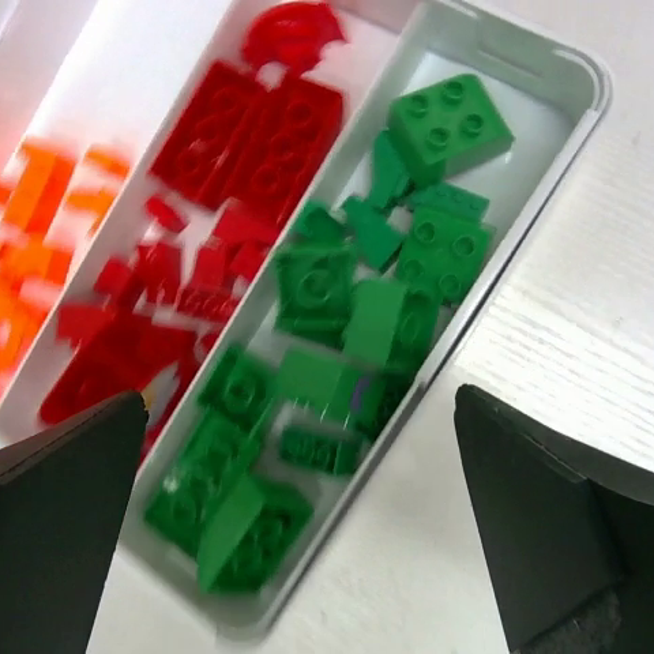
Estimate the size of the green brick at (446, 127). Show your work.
True size ≈ 4.1 cm
Edge pixels: (397, 148), (495, 108)
Size in the image = √((495 − 397)² + (148 − 108)²) = 106 px
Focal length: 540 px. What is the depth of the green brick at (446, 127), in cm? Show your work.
Depth = focal length × true size / size in the image = 540 × 4.1 / 106 = 20.9 cm
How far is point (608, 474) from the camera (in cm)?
8.4
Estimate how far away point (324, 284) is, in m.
0.22
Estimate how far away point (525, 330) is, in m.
0.24
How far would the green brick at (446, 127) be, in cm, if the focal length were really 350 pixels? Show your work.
Depth = focal length × true size / size in the image = 350 × 4.1 / 106 = 13.5 cm
